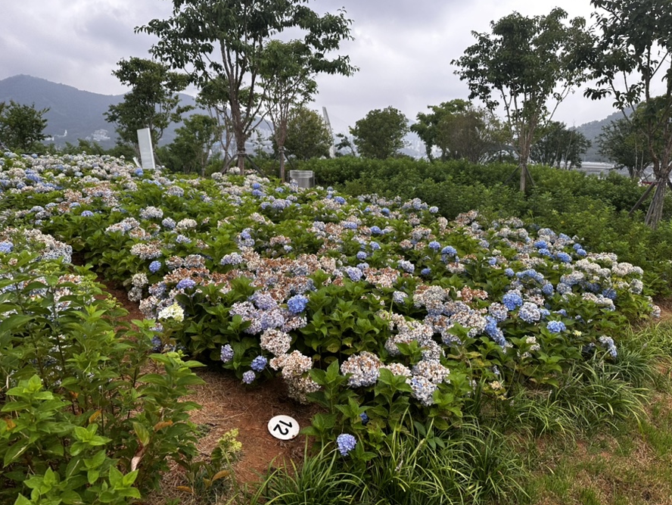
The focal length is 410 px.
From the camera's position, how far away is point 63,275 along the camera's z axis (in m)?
2.09

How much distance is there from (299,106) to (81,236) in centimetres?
1052

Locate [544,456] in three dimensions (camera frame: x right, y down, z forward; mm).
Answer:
(1122, 1095, 2195)

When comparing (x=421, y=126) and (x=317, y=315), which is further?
(x=421, y=126)

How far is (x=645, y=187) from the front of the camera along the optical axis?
8.60m

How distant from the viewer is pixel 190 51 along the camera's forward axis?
8574 millimetres

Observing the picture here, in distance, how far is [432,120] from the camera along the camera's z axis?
111 feet

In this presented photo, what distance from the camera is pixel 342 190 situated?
25.9ft

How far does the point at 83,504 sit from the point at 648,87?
8.22m

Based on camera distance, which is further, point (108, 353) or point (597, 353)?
point (597, 353)

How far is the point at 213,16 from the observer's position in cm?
823

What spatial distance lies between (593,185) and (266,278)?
27.1 feet

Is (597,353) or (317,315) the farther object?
(597,353)

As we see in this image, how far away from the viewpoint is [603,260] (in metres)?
3.94

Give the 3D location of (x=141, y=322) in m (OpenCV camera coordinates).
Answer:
(-0.76, 0.27, 1.58)

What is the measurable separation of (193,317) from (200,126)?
2434cm

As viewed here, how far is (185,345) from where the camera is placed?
2416 millimetres

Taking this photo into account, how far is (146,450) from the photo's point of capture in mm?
1398

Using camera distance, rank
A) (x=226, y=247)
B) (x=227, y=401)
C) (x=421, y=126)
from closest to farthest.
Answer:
1. (x=227, y=401)
2. (x=226, y=247)
3. (x=421, y=126)

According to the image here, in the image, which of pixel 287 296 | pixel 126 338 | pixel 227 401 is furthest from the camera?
pixel 287 296

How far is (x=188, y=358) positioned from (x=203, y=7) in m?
8.09

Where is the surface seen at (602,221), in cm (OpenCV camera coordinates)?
(340, -40, 520)

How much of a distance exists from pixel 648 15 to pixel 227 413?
293 inches
